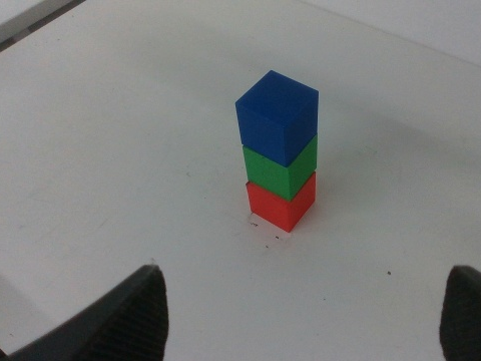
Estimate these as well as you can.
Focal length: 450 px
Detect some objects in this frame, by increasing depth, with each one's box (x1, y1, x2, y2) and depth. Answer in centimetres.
- blue cube: [235, 70, 319, 166], 35.7 cm
- green cube: [244, 135, 318, 201], 40.8 cm
- red cube: [246, 171, 316, 232], 45.4 cm

